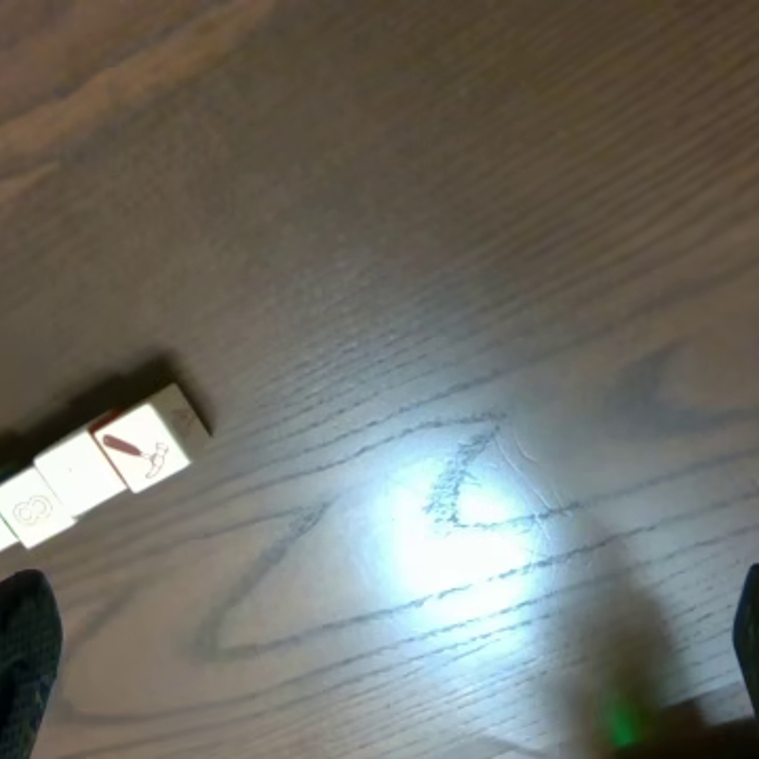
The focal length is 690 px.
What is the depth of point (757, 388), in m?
0.275
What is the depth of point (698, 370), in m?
0.275
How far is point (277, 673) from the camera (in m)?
0.336
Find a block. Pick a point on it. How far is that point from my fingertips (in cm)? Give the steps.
Where the fingertips would meet: pixel (382, 628), depth ≈ 9.5 cm
Block: pixel (152, 439), depth ≈ 27.4 cm
Ahead = object depth - fingertip depth = 27.4 - 9.5 = 17.9 cm
Right of the fingertips ≈ -9.3 cm
Down from the fingertips ≈ -1.0 cm
Total distance = √(ahead² + right² + down²) = √(17.9² + (-9.3)² + (-1.0)²) = 20.2 cm
